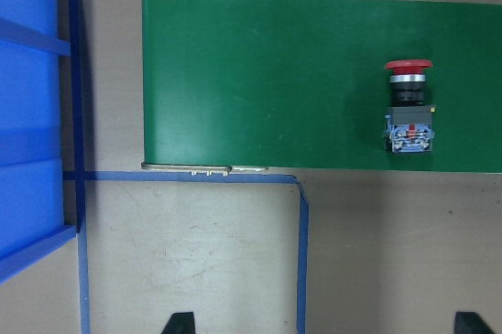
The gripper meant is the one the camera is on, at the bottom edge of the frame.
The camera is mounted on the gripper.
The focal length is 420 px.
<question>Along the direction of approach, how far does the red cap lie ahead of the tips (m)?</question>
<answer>Approximately 0.228 m</answer>
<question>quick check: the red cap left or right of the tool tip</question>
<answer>Right</answer>
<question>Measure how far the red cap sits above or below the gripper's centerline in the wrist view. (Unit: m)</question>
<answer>Up 0.122 m</answer>
